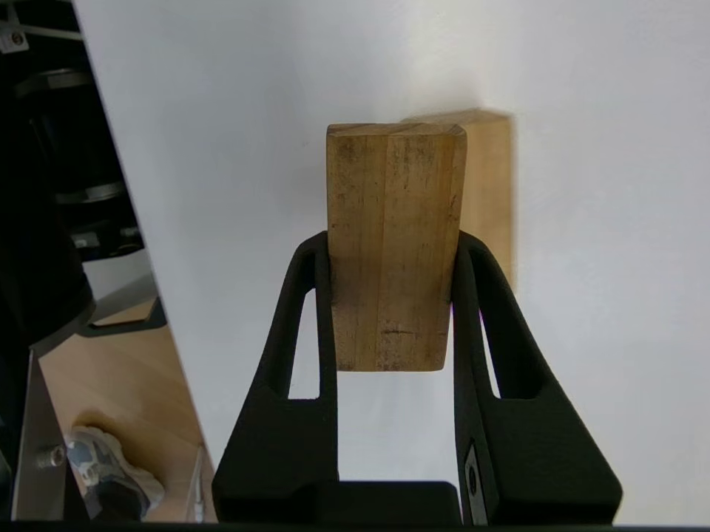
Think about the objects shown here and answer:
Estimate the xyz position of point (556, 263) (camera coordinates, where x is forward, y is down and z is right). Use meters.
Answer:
(0.225, -0.001, 0.094)

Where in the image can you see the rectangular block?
(395,185)

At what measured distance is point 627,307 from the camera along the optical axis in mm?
239

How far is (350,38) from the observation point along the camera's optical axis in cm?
17.6

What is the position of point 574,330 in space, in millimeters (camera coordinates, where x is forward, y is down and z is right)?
(237, 32, 108)

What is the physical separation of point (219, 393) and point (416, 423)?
0.097 m

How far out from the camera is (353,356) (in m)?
0.133

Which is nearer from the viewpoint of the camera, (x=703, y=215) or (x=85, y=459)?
(x=703, y=215)

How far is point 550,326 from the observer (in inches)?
9.25

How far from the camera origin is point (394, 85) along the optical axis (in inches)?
7.28

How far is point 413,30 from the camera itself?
0.179 meters

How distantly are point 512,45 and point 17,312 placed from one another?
0.832 ft

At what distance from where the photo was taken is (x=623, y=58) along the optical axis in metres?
0.196

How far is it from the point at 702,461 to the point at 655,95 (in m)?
0.216

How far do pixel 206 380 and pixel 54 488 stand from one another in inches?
3.95

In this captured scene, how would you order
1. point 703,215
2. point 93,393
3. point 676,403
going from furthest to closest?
1. point 93,393
2. point 676,403
3. point 703,215

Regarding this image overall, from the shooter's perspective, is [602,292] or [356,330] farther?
[602,292]

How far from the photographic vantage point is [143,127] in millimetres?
176
